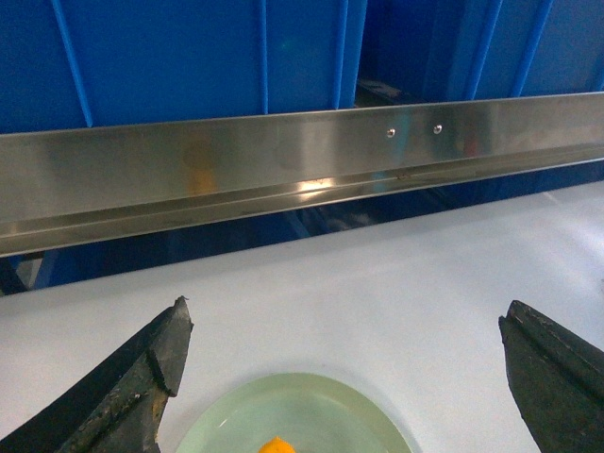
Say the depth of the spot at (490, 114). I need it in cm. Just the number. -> 40.9
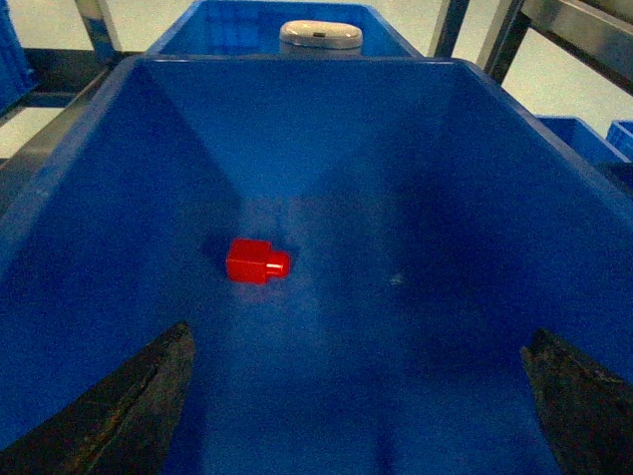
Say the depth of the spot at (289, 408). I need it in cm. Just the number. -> 31.1
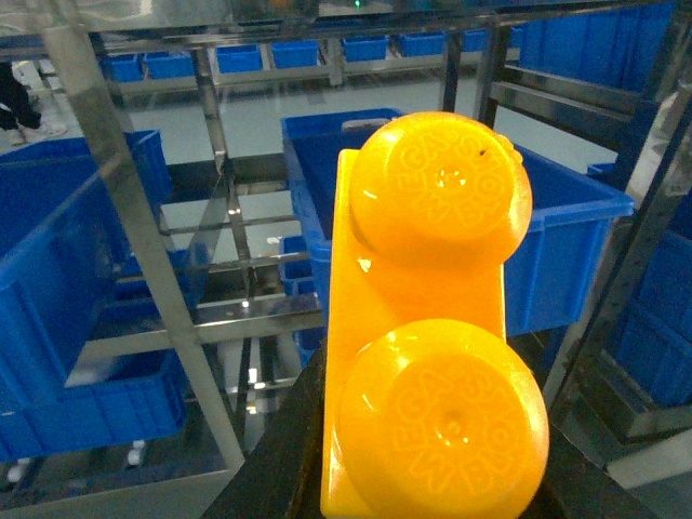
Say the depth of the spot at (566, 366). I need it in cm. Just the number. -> 84.3
